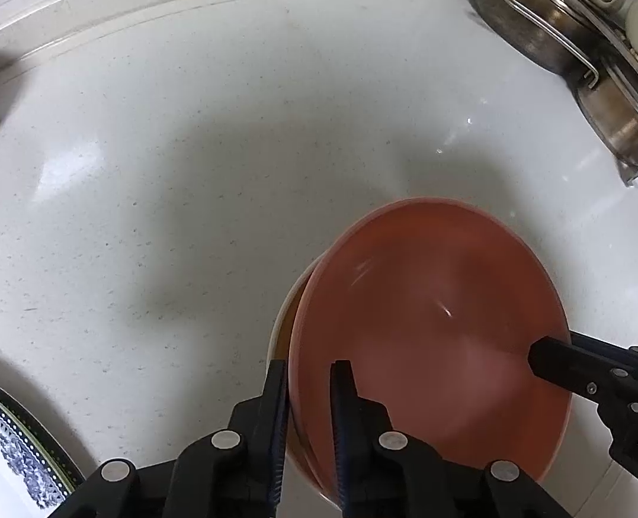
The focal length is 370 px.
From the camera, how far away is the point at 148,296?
0.574 ft

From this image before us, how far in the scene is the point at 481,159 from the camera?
26.9 centimetres

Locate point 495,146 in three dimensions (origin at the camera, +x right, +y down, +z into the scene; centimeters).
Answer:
(15.4, -10.0, 28.0)

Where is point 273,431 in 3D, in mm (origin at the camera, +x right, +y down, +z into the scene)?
(-11, 41, 80)

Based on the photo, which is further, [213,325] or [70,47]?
[70,47]

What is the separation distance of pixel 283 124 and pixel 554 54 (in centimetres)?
40.9

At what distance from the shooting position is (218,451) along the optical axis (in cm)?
6.9

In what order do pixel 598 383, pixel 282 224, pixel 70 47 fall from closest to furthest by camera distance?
pixel 598 383 < pixel 282 224 < pixel 70 47

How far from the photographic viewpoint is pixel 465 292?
154 mm

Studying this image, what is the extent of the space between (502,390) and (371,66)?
0.267 metres

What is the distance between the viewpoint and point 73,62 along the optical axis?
22.1 centimetres

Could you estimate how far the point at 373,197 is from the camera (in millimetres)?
228

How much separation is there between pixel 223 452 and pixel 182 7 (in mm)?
362

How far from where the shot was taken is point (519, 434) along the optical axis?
0.131m

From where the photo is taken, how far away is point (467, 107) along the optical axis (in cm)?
29.2

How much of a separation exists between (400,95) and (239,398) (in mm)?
253

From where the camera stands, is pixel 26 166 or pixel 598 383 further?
pixel 26 166

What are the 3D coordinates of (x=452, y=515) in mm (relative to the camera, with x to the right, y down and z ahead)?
(25, 46, 51)

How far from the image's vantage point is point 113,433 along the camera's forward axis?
0.476ft

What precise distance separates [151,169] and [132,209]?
1.17 inches

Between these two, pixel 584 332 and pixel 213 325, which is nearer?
pixel 213 325

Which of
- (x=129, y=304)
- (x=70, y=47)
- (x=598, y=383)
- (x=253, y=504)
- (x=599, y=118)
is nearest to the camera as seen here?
(x=253, y=504)

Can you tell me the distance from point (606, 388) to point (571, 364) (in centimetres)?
2.2
